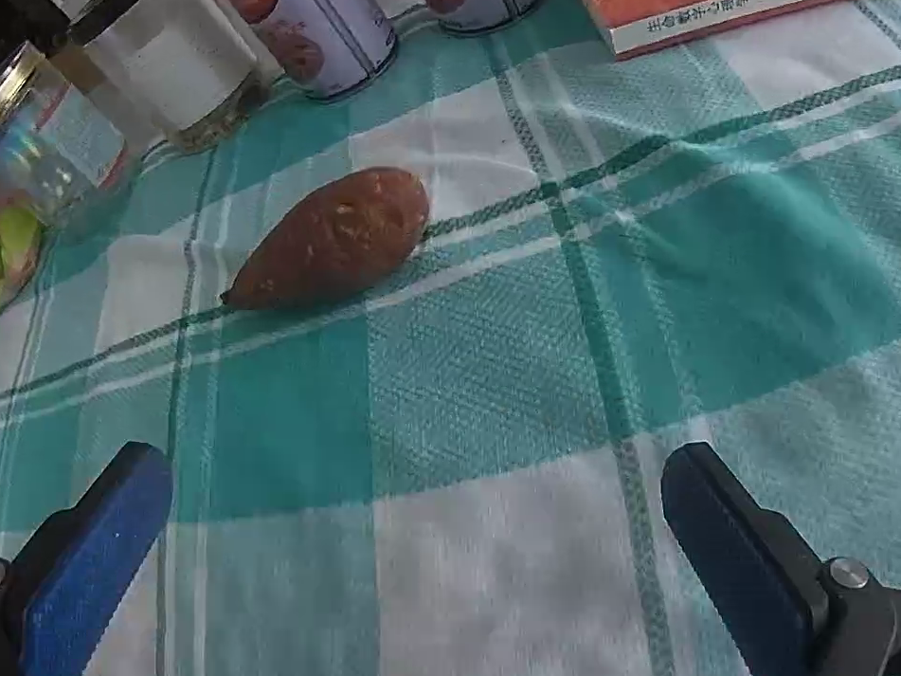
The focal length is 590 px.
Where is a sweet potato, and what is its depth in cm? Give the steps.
Position in the image: (334, 237)
Endpoints: (301, 200), (352, 297)
Span in the image = sqrt((352 - 301)**2 + (297 - 200)**2) = 110 px
Physical span ~ 3.9 cm
Depth = focal length * physical span / span in the image = 590 * 3.9 / 110 = 20.9 cm
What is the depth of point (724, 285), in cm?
15.6
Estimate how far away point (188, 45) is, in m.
0.294
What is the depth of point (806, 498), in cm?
11.6
